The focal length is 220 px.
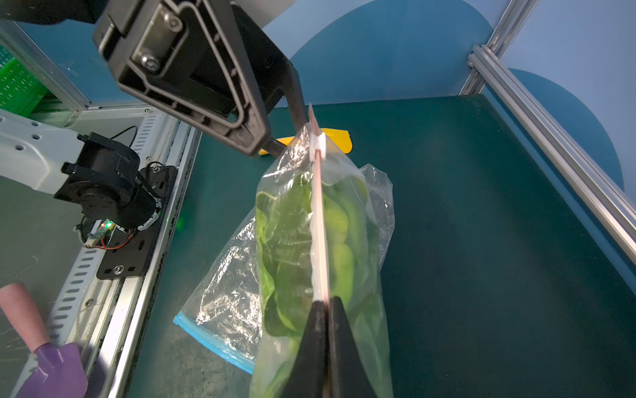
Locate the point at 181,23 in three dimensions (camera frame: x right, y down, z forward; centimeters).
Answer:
(-6.2, -6.9, 10.1)

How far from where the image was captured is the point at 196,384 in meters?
0.288

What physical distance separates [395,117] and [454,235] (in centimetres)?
30.0

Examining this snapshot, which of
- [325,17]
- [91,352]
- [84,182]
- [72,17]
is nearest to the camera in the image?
[72,17]

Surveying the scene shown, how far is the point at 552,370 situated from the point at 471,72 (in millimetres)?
612

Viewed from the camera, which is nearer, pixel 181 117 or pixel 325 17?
pixel 181 117

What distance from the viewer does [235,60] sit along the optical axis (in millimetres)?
104

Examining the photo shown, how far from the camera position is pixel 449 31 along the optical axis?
52.3cm

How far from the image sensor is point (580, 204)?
0.406 meters

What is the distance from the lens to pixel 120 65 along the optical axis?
0.353ft

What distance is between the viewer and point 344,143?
50.4 centimetres

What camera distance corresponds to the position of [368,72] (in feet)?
1.882

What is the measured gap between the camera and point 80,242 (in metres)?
0.386

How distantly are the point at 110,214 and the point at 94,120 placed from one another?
0.397m

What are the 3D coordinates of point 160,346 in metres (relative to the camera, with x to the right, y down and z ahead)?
(-0.220, 0.206, 0.310)

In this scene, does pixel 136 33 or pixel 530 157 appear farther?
pixel 530 157

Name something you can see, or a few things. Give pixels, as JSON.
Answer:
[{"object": "white slider", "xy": [317, 144]}]

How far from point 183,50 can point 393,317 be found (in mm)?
367
